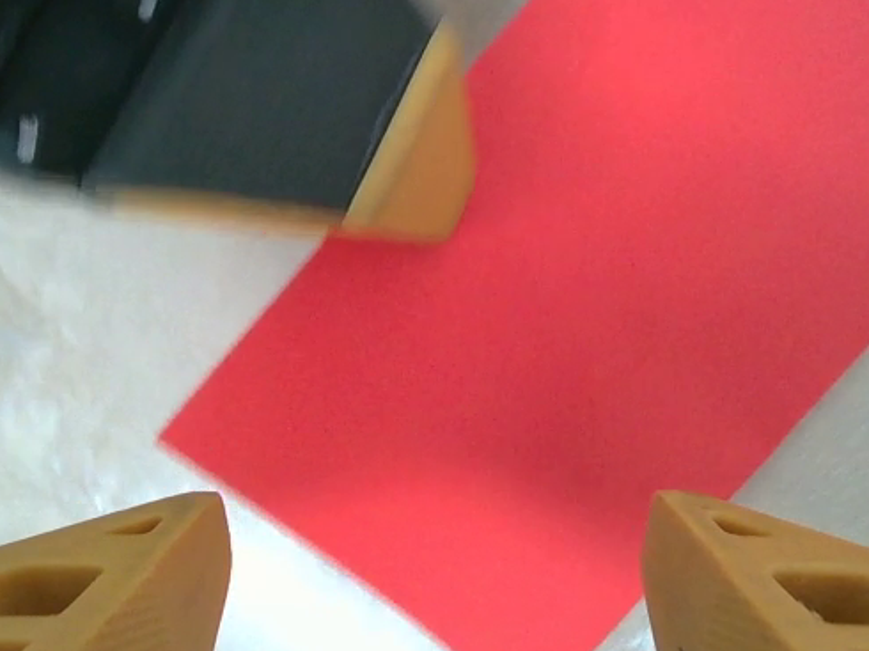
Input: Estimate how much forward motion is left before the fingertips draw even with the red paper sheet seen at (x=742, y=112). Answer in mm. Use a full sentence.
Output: Only counting the approach direction, the red paper sheet seen at (x=742, y=112) is forward of the fingertip plane by 89 mm.
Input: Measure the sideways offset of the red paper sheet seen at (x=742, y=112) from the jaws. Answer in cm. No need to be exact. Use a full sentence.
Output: The TCP must translate sideways to align with the red paper sheet seen at (x=742, y=112), by 7 cm to the right.
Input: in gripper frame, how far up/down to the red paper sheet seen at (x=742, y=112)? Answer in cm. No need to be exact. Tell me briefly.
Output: It's 3 cm up.
